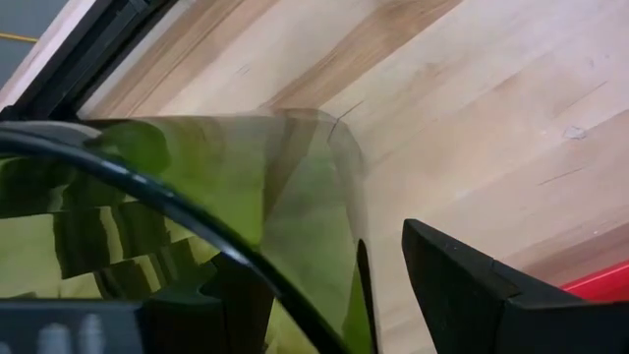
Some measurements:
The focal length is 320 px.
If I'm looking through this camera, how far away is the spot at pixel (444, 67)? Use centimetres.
About 16.5 centimetres.
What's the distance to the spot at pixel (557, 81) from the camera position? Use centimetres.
About 15.7 centimetres.
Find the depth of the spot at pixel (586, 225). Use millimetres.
About 174 millimetres.
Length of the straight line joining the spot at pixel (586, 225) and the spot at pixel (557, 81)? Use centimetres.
About 8.2 centimetres.
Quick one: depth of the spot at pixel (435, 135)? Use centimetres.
About 17.6 centimetres.
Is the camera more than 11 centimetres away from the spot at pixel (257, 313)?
No.
